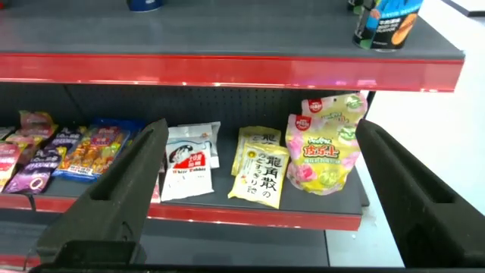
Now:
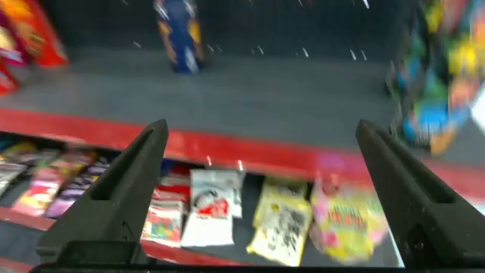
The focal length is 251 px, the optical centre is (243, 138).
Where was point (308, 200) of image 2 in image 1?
[284, 144]
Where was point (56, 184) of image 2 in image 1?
[14, 159]
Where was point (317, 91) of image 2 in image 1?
[282, 15]
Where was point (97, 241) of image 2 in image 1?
on the gripper
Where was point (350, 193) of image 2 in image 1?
[322, 124]
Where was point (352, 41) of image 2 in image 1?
out of view
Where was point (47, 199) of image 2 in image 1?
[7, 176]
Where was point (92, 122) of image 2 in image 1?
[43, 55]
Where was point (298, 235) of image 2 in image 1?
[276, 176]
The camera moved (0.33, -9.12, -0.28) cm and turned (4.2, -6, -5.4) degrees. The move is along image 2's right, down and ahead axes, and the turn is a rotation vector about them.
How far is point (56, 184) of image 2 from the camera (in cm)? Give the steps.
Same point in image 1: (14, 159)
Lens distortion: small
Without the rotation = (14, 159) rotated by (-4.2, 6, 5.4) degrees = (55, 156)
Parallax in y = 156 - 184 = -28 px
Pixels from centre = 156 - 138 = 18 px
Depth = (focal length * move down - pixels from centre * move ahead) / parallax = (251 * (-9.12) - 18 * (-0.28)) / (-28) = (-2289.12 - (-5.04)) / (-28) = -2284.08 / (-28) = 81.6 cm
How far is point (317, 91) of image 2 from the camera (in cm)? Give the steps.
Same point in image 1: (282, 15)
Lens distortion: small
Without the rotation = (282, 15) rotated by (-4.2, 6, 5.4) degrees = (318, 40)
Parallax in y = 40 - 91 = -51 px
Pixels from centre = 40 - 138 = -98 px
Depth = (focal length * move down - pixels from centre * move ahead) / parallax = (251 * (-9.12) - (-98) * (-0.28)) / (-51) = (-2289.12 - 27.44) / (-51) = -2316.56 / (-51) = 45.4 cm
